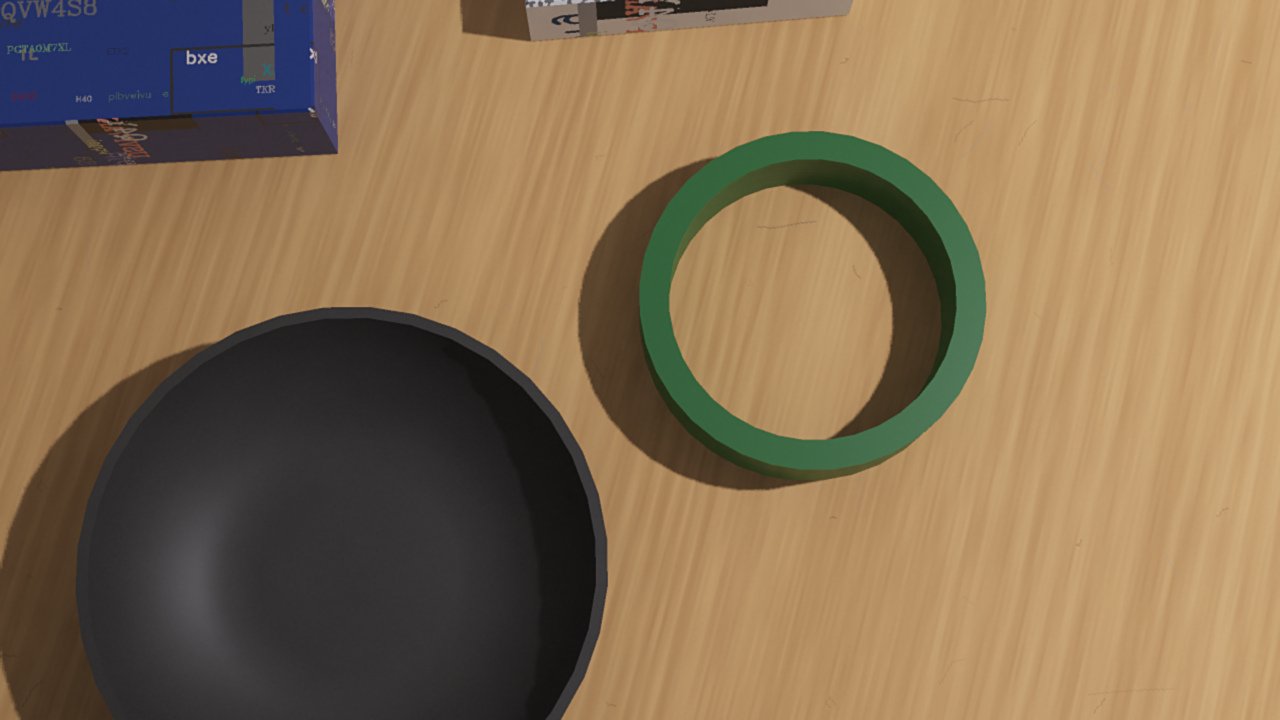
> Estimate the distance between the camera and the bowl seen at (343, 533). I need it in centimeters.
approximately 47.6 centimetres
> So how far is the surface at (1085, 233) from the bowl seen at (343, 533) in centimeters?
approximately 22.1 centimetres
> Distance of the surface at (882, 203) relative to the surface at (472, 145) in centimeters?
approximately 11.6 centimetres
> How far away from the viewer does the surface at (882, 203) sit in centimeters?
approximately 49.2 centimetres
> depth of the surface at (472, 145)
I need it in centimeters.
approximately 50.0 centimetres
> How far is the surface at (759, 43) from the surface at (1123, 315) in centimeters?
approximately 12.8 centimetres
